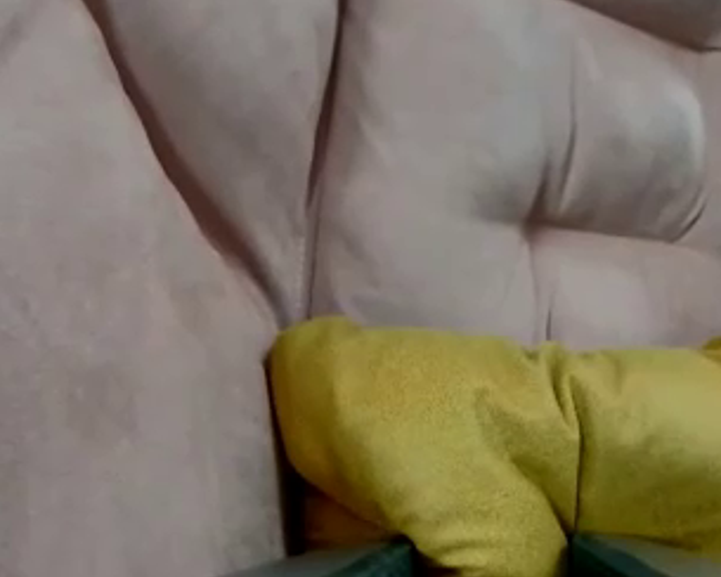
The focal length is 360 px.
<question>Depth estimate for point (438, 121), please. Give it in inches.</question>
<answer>approximately 6 in</answer>
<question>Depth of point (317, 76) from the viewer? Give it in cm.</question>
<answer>approximately 15 cm</answer>
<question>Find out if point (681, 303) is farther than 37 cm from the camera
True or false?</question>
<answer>false</answer>
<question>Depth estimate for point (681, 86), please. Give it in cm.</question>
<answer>approximately 16 cm</answer>
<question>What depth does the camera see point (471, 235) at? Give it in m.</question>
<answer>approximately 0.17 m</answer>
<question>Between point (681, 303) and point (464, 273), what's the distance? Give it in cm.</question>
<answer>approximately 15 cm</answer>
